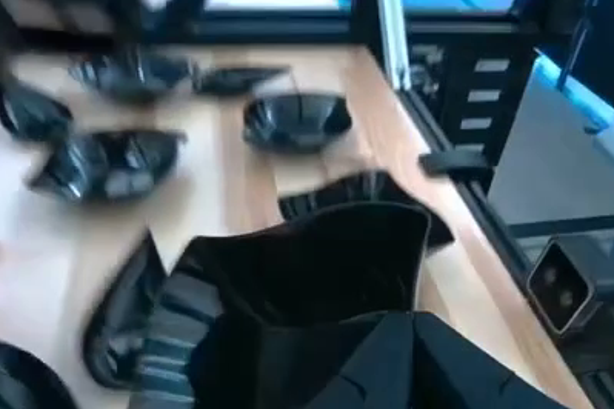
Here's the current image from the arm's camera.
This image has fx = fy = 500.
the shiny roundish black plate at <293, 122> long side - 3.4 in
